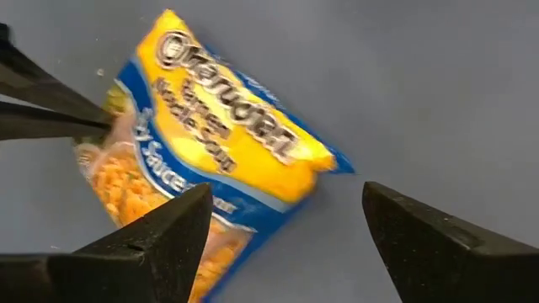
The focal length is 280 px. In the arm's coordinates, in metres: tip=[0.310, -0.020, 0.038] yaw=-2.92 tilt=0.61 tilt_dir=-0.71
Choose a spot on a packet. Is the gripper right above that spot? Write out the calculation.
Packet: at (205, 129)
Spot straight below the gripper: (305, 195)
Offset right in the image: about -0.047 m
Offset up in the image: about 0.032 m
Image right, in the arm's axes = (cos(yaw), sin(yaw)) = (cos(-2.92), sin(-2.92)) = (-0.976, -0.220)
Image up, in the arm's axes = (-sin(yaw), cos(yaw)) = (0.220, -0.976)
Move = offset right * image right + offset up * image up = -0.047 * (-0.976, -0.220) + 0.032 * (0.220, -0.976) = (0.053, -0.021) m
New position = tip + move = (0.310, -0.020) + (0.053, -0.021) = (0.363, -0.041) m
Length of the move = sqrt(0.053^2 + (-0.021)^2) = 0.057 m
Lined up (within 0.02 m)? 0.057 >= 0.02, so no
